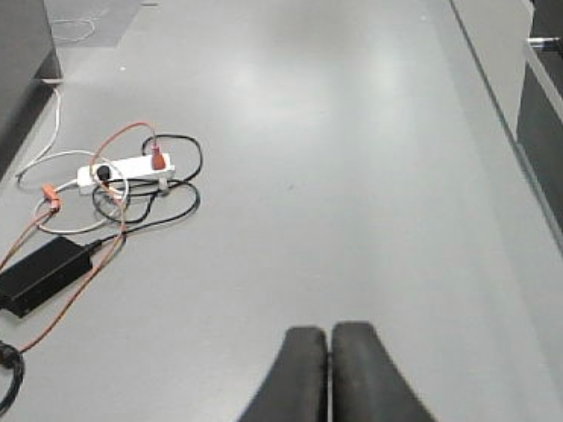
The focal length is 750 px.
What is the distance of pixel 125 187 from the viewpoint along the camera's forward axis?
1.739m

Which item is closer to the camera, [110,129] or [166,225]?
[166,225]

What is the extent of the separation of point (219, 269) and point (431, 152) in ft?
2.106

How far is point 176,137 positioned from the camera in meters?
1.956

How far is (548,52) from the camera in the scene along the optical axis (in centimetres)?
136.8

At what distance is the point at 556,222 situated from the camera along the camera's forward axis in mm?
1532

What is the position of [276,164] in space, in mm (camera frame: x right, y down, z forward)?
(-11, -112, 1821)

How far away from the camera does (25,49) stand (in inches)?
78.52

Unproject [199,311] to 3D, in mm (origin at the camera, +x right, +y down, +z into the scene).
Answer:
(-153, 189, 1423)

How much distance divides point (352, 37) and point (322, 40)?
0.334 ft

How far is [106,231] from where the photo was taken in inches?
64.49

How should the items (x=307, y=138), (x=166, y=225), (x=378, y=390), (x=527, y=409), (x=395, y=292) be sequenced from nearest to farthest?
(x=378, y=390), (x=527, y=409), (x=395, y=292), (x=166, y=225), (x=307, y=138)

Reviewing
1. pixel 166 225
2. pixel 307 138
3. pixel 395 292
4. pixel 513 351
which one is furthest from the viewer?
pixel 307 138

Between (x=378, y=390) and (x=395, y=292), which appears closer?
(x=378, y=390)

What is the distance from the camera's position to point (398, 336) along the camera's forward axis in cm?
134.1

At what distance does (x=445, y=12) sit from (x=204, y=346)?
1662 mm

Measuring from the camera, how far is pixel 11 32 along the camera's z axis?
1.900m

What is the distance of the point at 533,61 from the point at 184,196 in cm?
81.8

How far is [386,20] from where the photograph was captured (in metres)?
2.516

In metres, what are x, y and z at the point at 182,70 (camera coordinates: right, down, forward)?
(-0.297, -0.424, 2.273)

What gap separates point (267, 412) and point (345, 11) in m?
2.618

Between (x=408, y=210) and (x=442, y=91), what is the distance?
0.577m

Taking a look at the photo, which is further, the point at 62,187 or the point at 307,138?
the point at 307,138
